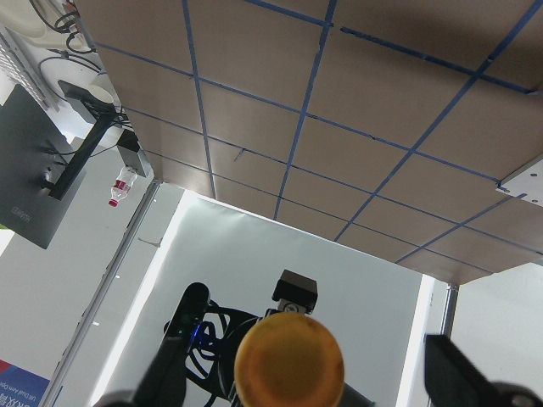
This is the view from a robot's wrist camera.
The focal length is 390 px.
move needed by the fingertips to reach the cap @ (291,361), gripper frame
left 0.2 inches; down 0.2 inches; back 0.1 inches
